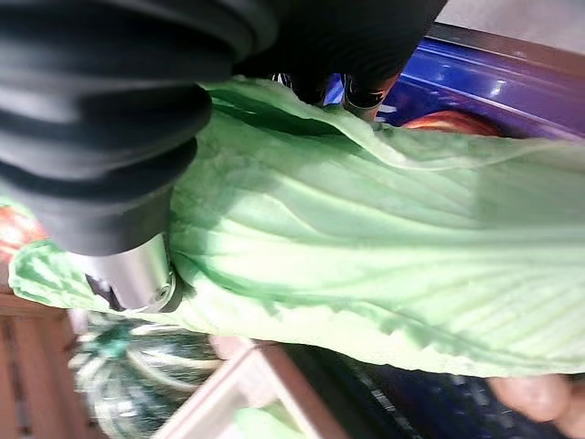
Prompt: Need depth of pixel (78, 294) from the camera. Give it in mm.
Response: 101

Prompt: So how far away from us is pixel (364, 222) in this picture (mm)?
Response: 83

Prompt: From the camera's point of view, which is nearer: pixel (414, 187) or pixel (168, 402)?
Response: pixel (414, 187)

Prompt: In this picture, how far from the camera is pixel (460, 148) (mm)?
Response: 88

Prompt: What depth does the camera see pixel (365, 181) at (mm)?
Response: 83

Prompt: What depth does the camera see pixel (529, 175) at (mm)?
Response: 87

